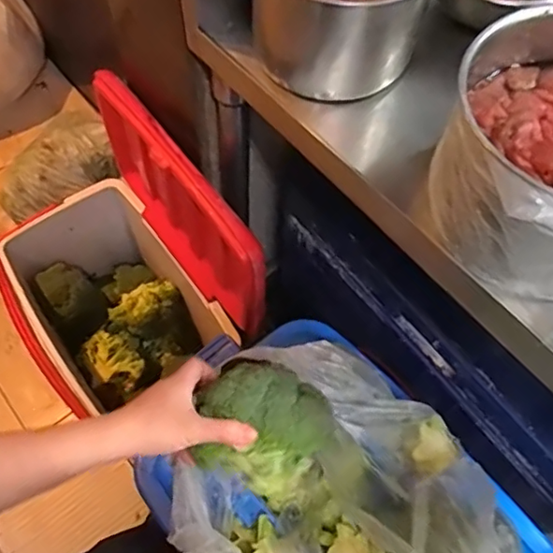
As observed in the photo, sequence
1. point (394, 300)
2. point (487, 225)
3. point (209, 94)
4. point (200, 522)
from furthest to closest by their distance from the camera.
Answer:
point (394, 300) → point (209, 94) → point (200, 522) → point (487, 225)

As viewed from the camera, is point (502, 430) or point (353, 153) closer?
point (353, 153)

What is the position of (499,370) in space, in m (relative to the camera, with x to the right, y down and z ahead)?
(0.268, 0.115, 0.729)

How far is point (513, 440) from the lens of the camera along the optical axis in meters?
0.741

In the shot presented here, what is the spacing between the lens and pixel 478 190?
42.5cm

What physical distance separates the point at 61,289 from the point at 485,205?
0.892m

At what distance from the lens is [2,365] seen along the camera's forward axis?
131.0 centimetres

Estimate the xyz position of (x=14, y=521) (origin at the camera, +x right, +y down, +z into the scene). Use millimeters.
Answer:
(-520, 488, 1109)

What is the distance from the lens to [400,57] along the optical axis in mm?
577

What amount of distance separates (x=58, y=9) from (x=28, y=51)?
0.138m

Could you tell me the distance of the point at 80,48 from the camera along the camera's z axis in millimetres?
1622

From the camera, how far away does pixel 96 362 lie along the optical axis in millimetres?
1129

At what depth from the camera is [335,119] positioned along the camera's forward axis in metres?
0.606

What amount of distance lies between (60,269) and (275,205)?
44.5 cm

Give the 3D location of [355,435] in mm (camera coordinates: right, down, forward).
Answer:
(81, 167, 613)

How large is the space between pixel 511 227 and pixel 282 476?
287 mm

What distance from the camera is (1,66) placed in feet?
4.716

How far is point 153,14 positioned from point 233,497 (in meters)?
1.324

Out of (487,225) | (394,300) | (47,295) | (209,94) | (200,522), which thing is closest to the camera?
(487,225)

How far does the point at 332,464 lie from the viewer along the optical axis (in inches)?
24.98

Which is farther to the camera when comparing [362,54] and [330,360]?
[330,360]

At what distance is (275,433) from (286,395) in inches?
1.52
